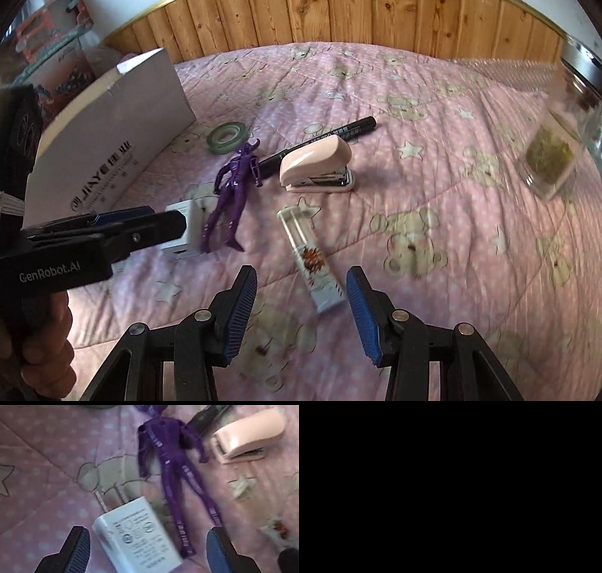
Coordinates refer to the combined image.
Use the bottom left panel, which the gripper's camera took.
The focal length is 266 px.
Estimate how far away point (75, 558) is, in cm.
9.4
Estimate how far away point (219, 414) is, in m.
0.21
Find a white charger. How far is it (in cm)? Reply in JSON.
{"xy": [139, 548], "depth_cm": 12.5}
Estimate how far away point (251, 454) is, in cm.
20.7
